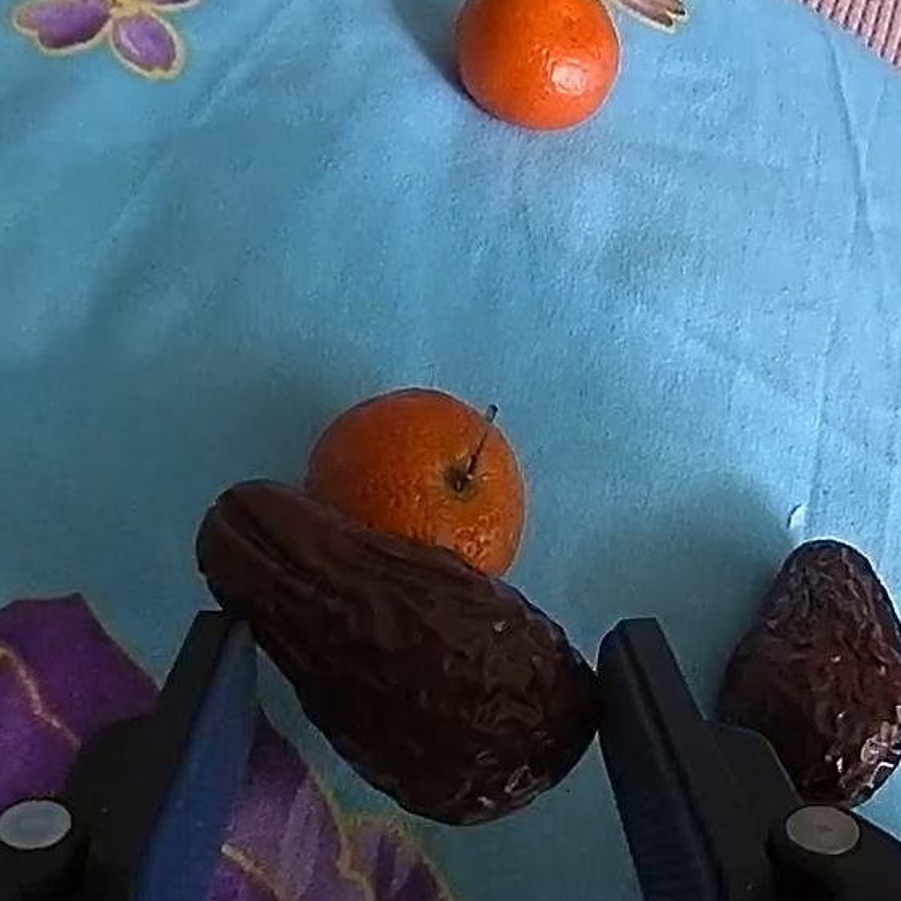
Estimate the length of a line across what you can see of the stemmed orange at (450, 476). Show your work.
Actual size ~ 3.2 cm
Endpoints: (325, 429), (526, 506)
Apparent size = sqrt((526 - 325)**2 + (506 - 429)**2) = 215 px
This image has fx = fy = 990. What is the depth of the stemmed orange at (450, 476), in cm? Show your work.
Depth = focal length * actual size / apparent size = 990 * 3.2 / 215 = 14.7 cm
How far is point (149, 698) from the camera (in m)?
0.130
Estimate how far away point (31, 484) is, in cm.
13.9
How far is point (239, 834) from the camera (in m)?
0.125
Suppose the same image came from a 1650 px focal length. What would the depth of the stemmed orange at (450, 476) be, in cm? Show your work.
Depth = focal length * actual size / apparent size = 1650 * 3.2 / 215 = 24.6 cm
